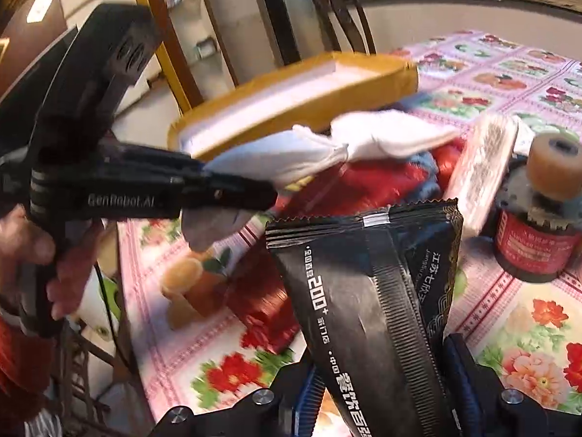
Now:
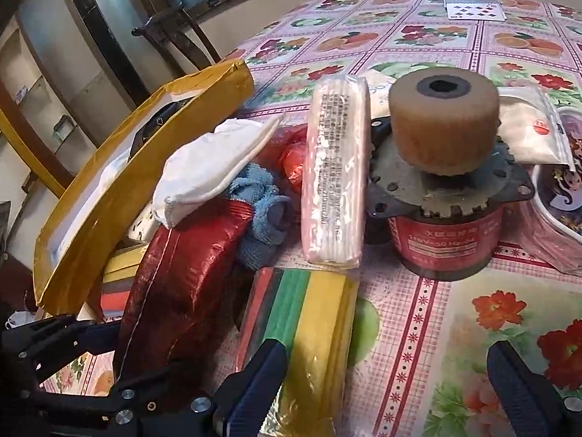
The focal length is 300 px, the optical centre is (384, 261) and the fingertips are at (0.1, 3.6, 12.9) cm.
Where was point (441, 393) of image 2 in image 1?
[489, 350]
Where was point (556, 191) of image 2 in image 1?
out of view
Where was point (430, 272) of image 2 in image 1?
[512, 268]
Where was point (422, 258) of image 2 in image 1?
[512, 253]
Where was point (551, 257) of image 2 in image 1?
out of view
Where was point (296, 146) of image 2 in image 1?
[450, 149]
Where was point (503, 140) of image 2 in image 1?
out of view
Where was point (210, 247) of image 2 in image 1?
[385, 187]
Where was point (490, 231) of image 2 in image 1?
[562, 251]
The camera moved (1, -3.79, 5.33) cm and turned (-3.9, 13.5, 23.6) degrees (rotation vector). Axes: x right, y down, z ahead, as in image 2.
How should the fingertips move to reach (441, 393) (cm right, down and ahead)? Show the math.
In image 1: (489, 350)
Lens distortion: too large to triangulate
Depth ≈ 11.9 cm
Right of the camera ≈ 2.4 cm
Down from the camera ≈ 5.7 cm
From the fingertips = (right, down, depth) - fingertips = (2.4, 5.7, 11.9) - (0.1, 3.6, 12.9) = (2.3, 2.1, -1.0) cm
Would the fingertips close on that exact spot? maybe
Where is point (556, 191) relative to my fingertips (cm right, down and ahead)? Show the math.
In image 1: out of view, so can't triangulate
Depth ≈ 12.4 cm
Right of the camera ≈ 8.2 cm
Down from the camera ≈ -3.3 cm
From the fingertips = (right, down, depth) - fingertips = (8.2, -3.3, 12.4) - (0.1, 3.6, 12.9) = (8.1, -6.9, -0.5) cm
Would the fingertips close on that exact spot? no
